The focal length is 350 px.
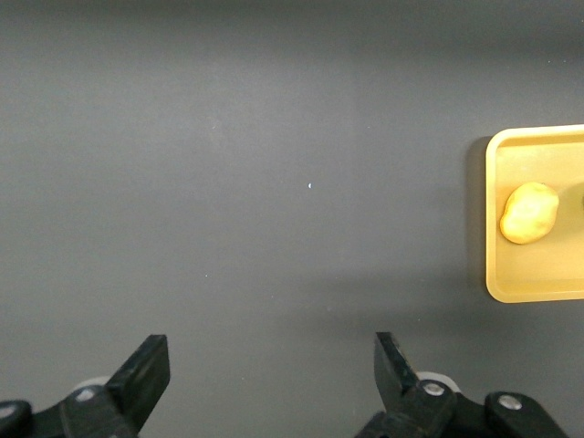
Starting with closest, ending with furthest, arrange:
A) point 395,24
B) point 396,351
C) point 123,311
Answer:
point 396,351 → point 395,24 → point 123,311

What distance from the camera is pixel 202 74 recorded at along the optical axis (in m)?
0.535

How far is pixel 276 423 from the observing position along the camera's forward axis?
0.589 m

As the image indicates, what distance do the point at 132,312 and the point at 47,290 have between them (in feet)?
0.467

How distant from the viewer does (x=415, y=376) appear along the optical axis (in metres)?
0.118

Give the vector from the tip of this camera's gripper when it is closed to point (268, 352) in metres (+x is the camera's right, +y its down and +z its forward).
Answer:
(-0.032, 0.150, 0.413)

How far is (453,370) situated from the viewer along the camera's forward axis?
0.578 m

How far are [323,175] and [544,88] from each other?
0.361 m

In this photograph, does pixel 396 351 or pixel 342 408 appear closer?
pixel 396 351

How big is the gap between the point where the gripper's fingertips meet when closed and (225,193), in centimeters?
41.4

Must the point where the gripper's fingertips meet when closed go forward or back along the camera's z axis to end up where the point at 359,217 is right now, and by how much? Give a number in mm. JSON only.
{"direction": "forward", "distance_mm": 390}

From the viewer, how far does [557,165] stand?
21.25 inches

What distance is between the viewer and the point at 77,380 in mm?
585

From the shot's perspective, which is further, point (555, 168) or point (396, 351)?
point (555, 168)

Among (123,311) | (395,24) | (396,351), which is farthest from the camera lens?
(123,311)

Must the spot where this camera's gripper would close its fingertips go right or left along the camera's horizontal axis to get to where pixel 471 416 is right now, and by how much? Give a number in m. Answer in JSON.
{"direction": "right", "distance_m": 0.061}

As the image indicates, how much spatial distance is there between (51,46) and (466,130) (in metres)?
0.645

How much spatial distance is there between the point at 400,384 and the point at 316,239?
0.444 meters

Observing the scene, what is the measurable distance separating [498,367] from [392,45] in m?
0.541

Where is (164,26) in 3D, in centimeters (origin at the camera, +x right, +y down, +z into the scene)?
(-19.6, -29.7, 52.8)

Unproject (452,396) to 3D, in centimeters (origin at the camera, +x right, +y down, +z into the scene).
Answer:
(4.6, 5.0, 10.2)

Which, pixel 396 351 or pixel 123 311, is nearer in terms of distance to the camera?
pixel 396 351

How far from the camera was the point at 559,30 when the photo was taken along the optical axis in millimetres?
525

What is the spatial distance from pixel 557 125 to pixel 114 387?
0.660m

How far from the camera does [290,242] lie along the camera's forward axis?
55.9cm

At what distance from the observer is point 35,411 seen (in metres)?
0.590

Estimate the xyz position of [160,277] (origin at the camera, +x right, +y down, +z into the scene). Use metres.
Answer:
(-0.216, 0.088, 0.566)
